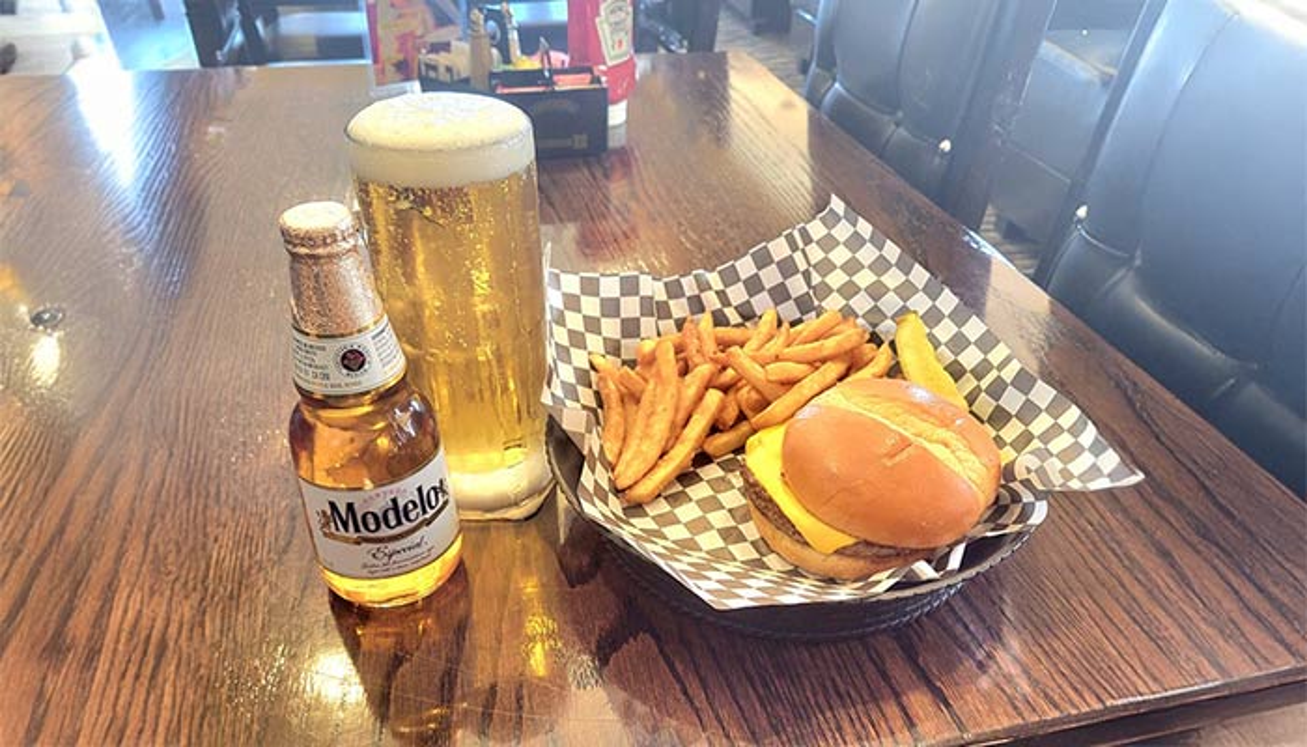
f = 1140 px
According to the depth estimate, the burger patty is 551mm from the camera.
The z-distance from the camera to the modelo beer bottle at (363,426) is 493mm.
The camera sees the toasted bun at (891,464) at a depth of 535mm.
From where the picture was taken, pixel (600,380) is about 623mm away.
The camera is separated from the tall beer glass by 537mm.
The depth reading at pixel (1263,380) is 753mm.
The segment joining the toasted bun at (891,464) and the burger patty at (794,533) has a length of 58mm.
